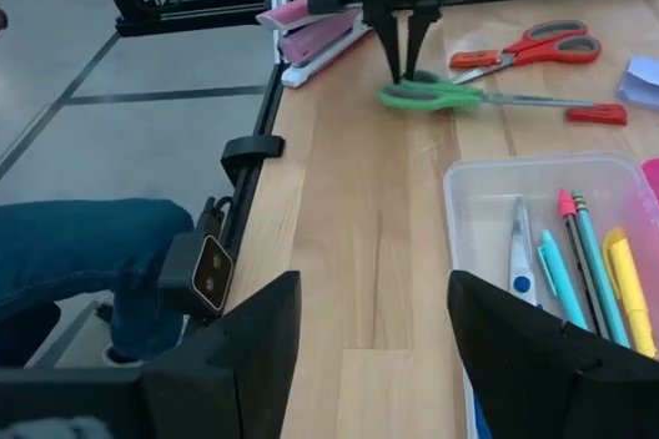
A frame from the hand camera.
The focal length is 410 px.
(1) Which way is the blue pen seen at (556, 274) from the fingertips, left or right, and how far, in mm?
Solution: right: 138 millimeters
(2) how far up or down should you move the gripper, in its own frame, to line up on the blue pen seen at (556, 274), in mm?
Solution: down: 76 millimeters
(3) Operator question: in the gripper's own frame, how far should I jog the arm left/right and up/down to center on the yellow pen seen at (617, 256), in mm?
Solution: right: 175 millimeters, then down: 61 millimeters
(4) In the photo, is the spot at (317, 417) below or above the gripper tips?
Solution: below
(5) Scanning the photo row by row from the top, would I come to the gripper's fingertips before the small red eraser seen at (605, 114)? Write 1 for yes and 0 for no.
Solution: 0
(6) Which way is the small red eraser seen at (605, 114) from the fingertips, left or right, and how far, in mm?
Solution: right: 230 millimeters
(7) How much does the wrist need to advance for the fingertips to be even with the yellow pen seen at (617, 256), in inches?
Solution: 5.6 inches
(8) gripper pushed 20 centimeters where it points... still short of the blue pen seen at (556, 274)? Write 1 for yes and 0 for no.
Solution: 0
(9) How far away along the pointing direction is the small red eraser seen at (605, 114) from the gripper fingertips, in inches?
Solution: 10.7 inches
